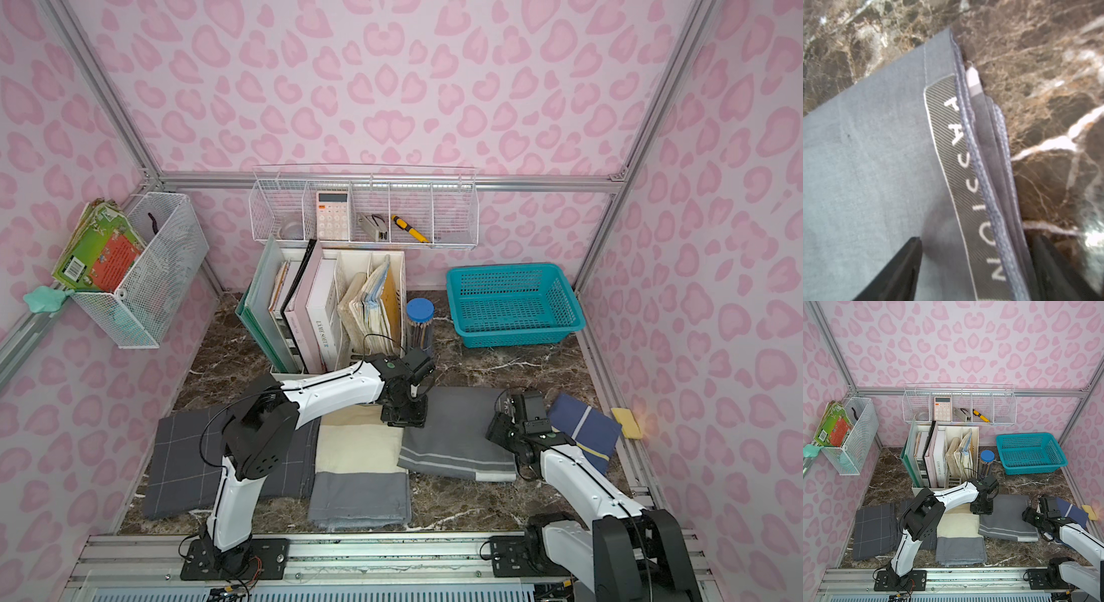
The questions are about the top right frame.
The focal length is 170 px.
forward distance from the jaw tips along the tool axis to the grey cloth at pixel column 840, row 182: 3 cm.
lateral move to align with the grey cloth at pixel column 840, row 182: Left: 9 cm.
